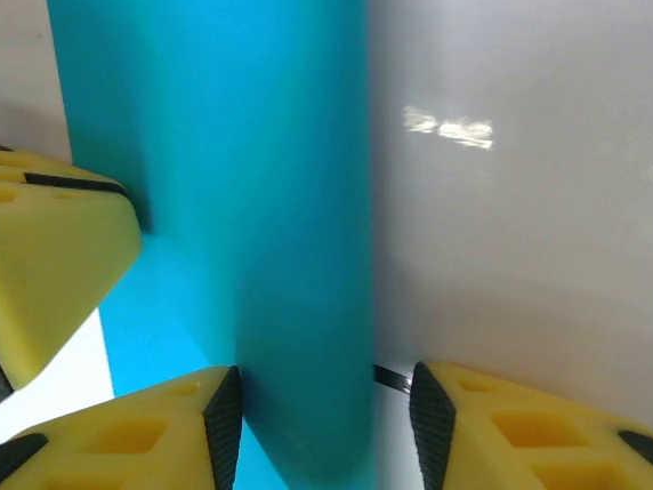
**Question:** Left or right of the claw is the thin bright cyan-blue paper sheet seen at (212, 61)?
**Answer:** Left.

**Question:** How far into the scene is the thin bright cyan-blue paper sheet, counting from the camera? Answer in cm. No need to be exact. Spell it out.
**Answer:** Nine centimetres.

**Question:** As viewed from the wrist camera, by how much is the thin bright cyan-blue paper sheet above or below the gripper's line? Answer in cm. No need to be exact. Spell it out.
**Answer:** Up by six centimetres.

